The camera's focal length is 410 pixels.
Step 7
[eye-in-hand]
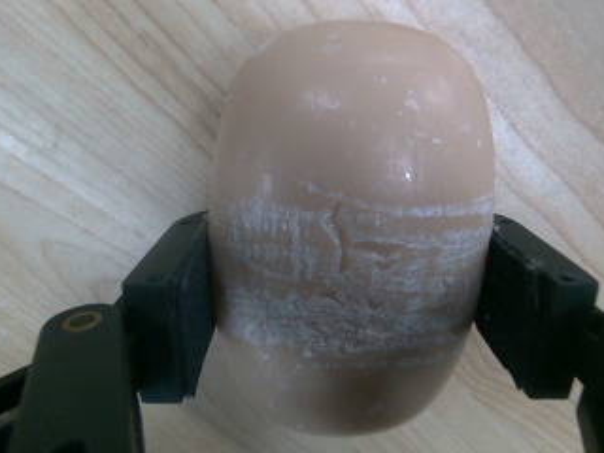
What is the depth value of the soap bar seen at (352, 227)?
6.7cm.

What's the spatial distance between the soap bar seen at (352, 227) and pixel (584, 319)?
4.3cm.

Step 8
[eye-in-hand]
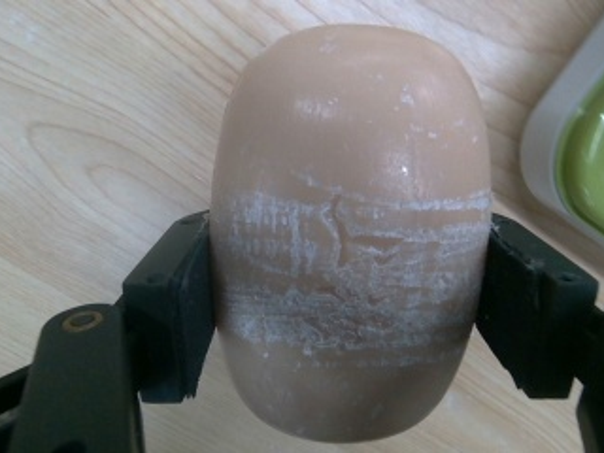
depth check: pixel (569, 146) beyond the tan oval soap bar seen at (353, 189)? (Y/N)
Y.

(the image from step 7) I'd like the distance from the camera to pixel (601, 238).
10.3cm.

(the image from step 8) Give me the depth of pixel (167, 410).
17.0cm.

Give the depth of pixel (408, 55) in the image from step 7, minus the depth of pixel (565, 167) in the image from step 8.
-4.3cm.

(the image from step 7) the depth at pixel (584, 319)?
6.8cm.

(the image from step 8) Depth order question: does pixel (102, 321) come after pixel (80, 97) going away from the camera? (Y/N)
N.

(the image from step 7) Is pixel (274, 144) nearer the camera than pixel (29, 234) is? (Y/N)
Y.

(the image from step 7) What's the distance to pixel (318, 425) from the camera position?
8.1cm.

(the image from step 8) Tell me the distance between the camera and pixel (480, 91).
13.1cm.

